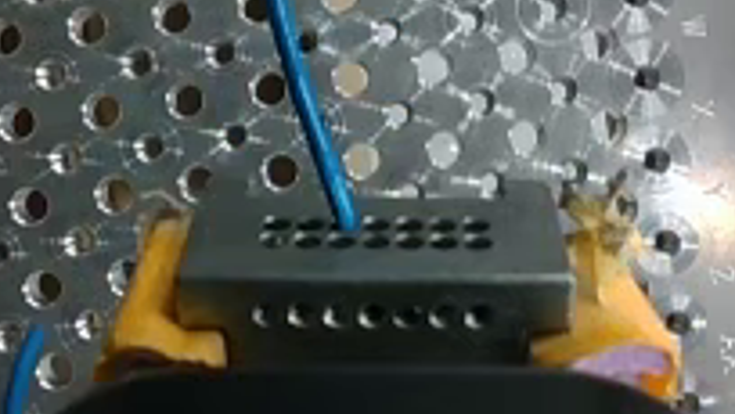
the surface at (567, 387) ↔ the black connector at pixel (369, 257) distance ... 0.036 metres
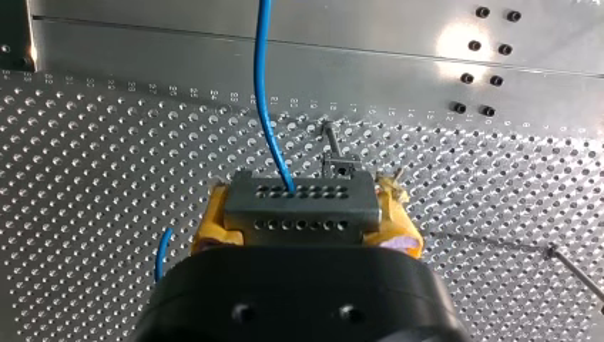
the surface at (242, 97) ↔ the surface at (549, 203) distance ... 0.371 metres
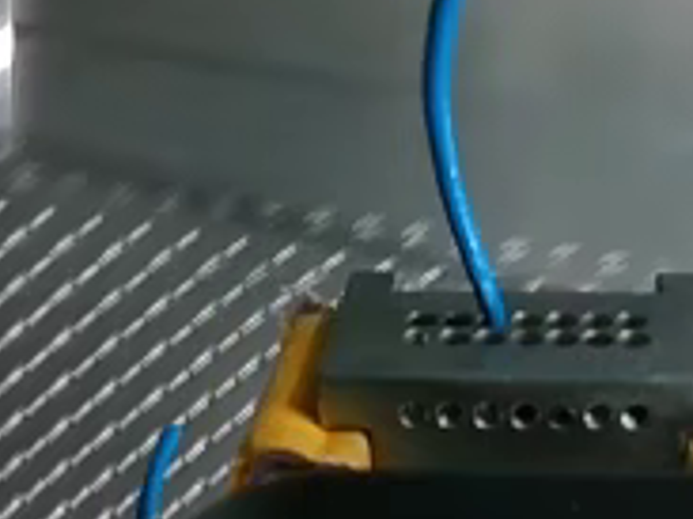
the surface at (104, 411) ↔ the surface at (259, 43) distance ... 0.182 metres
